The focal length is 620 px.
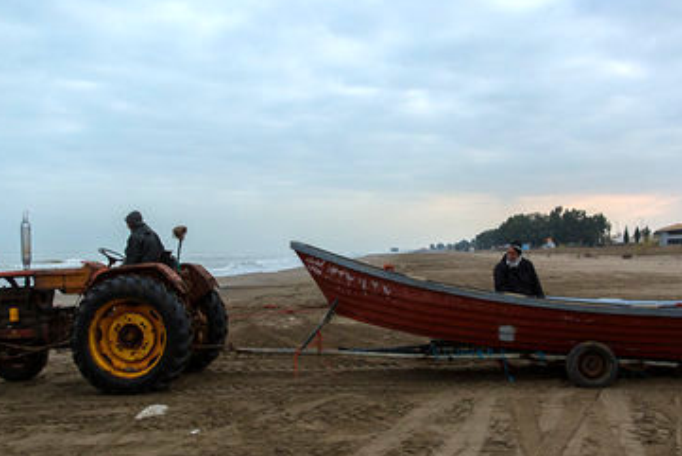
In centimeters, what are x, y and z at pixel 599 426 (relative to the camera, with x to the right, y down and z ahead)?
(172, 132, 397)

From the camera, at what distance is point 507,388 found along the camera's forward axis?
5134 millimetres

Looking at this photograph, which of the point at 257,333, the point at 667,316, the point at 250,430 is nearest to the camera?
the point at 250,430

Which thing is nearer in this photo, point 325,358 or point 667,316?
point 667,316

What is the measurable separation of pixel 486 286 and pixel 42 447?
47.1ft

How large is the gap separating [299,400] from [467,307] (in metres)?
1.64

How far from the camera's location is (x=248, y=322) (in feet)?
32.8

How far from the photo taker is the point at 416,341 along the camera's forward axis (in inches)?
361

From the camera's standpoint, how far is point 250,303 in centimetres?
1390

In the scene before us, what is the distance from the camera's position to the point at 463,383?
5431mm

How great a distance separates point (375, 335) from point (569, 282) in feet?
36.5

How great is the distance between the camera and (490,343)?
17.5 feet

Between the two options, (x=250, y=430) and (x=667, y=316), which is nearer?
(x=250, y=430)

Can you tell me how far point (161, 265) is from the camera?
539cm

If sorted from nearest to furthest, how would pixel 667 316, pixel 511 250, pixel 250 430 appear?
pixel 250 430 < pixel 667 316 < pixel 511 250

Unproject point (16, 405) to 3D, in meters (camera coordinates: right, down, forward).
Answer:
(-2.59, 1.43, 4.96)

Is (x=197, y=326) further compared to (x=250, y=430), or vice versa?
(x=197, y=326)

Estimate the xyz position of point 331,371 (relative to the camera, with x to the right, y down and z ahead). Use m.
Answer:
(-0.09, 1.44, 6.09)

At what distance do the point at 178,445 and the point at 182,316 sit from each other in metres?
1.46

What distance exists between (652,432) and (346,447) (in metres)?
1.98

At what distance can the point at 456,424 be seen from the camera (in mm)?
4107

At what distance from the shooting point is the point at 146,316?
5.26m

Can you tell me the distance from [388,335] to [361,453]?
5343mm
